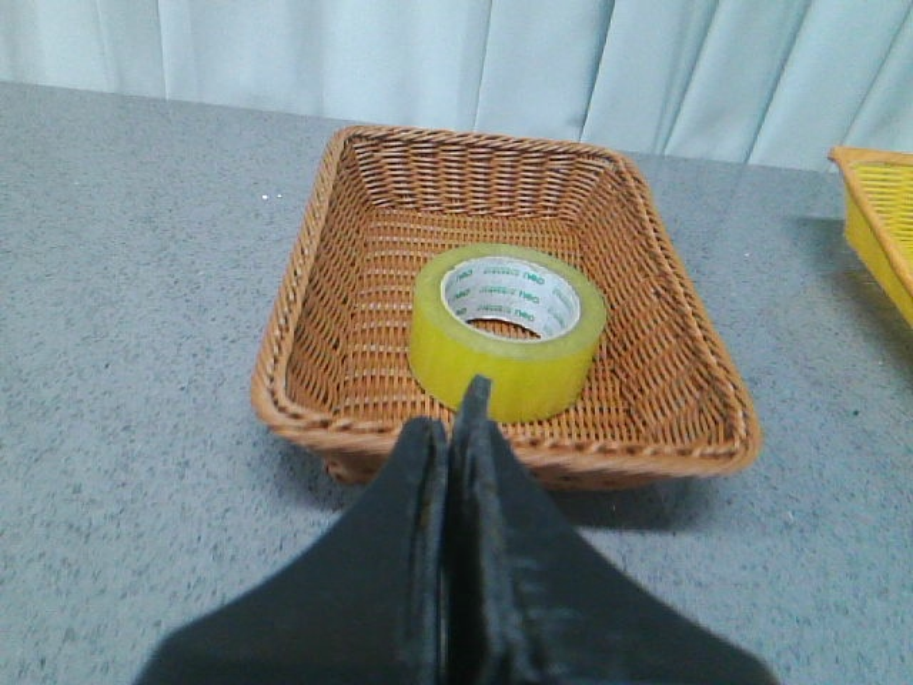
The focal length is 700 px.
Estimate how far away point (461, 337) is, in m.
0.37
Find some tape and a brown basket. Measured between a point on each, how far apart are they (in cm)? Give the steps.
Tape: pixel (521, 286), depth ≈ 43.8 cm
Brown basket: pixel (664, 410), depth ≈ 39.2 cm
Difference across the image ≈ 10.4 cm
Depth difference = 43.8 − 39.2 = 4.6 cm
Straight-line distance = √(difference across the image² + depth difference²) = √(10.4² + 4.6²) = 11.4 cm
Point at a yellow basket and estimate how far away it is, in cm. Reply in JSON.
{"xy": [876, 177], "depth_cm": 60.9}
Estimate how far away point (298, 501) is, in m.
0.35
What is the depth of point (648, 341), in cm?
43.0
